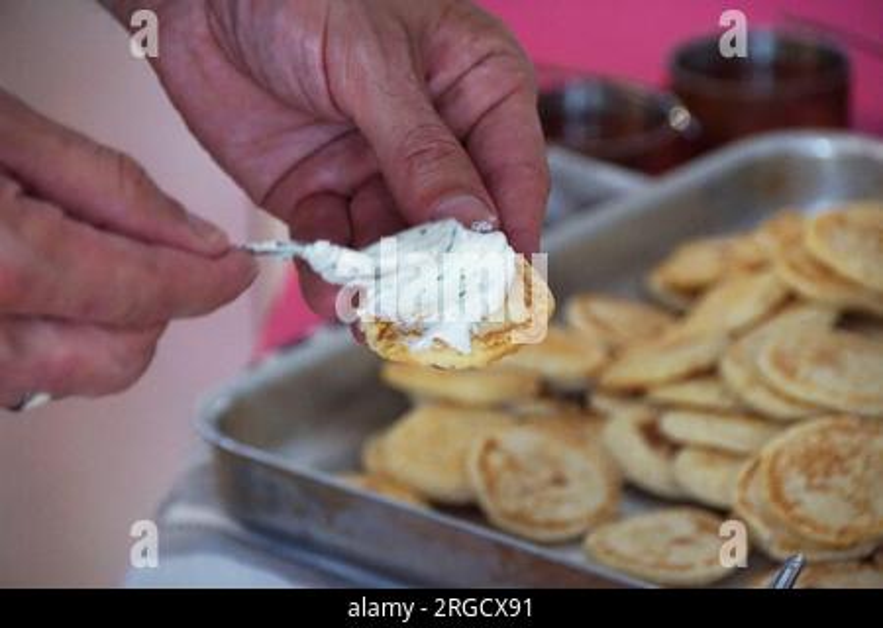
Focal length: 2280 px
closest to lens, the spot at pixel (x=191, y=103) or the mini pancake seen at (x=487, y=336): The mini pancake seen at (x=487, y=336).
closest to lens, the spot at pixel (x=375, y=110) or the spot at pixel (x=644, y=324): The spot at pixel (x=375, y=110).
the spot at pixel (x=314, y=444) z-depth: 38.4 inches.
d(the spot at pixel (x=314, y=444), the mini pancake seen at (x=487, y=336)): 10.5 inches.
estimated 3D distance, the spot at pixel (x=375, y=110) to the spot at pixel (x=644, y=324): 12.2 inches.
